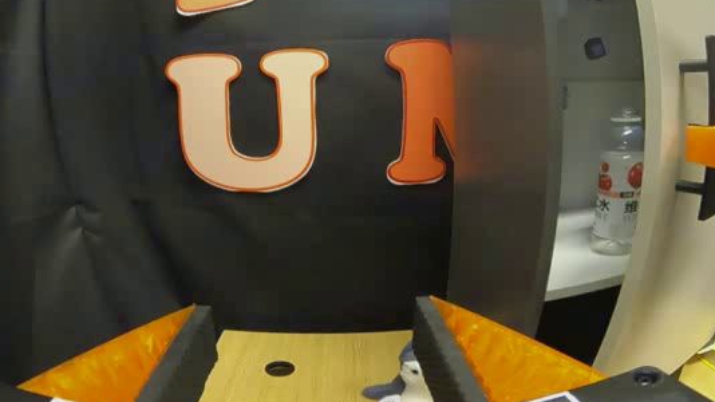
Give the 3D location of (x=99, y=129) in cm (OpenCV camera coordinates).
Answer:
(-55.8, -15.4, 79.7)

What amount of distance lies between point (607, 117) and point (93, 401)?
78.8 cm

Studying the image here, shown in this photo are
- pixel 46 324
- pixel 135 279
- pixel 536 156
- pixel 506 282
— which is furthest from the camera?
pixel 135 279

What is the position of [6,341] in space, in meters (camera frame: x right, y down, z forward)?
(-0.645, 0.364, 0.583)

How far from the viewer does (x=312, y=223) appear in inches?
34.87

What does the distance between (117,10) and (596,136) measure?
101.7 centimetres

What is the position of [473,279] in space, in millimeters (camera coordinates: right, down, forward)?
(184, 147, 660)

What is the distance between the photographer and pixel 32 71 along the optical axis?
662mm

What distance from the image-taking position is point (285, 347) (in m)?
0.879

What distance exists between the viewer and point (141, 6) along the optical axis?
2.462ft

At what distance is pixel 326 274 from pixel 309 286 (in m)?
0.050

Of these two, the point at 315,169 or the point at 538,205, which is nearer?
the point at 538,205

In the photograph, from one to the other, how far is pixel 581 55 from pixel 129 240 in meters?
1.018

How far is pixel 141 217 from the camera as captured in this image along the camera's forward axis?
0.886 m

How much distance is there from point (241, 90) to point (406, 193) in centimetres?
41.2

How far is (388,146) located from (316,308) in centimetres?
44.3

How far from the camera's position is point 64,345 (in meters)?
0.729

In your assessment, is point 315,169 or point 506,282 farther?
point 315,169

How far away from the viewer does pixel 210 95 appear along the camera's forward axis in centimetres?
80.8

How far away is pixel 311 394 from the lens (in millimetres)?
719

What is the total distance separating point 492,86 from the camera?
51.0cm

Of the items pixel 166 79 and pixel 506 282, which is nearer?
pixel 506 282

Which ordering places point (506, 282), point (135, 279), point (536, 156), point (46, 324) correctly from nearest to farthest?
point (536, 156)
point (506, 282)
point (46, 324)
point (135, 279)
